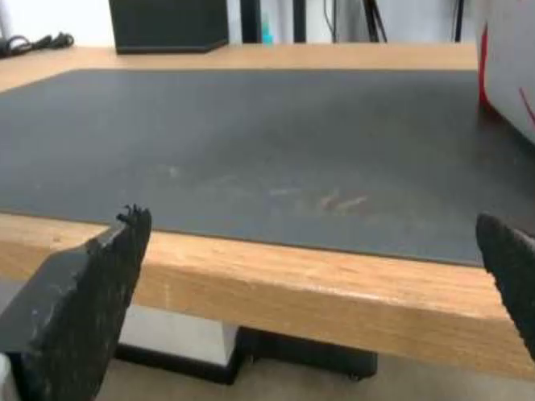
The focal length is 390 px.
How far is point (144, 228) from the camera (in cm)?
12.8
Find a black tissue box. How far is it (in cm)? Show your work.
Pixel: (173, 18)
Opposite edges: (112, 21), (227, 15)
Span in the image = sqrt((227 - 112)^2 + (21 - 15)^2) = 115 px
Real span ≈ 22.7 cm
Depth = focal length * real span / span in the image = 390 * 22.7 / 115 = 77.0 cm
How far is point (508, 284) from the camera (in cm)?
10.7
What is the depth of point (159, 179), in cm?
28.3
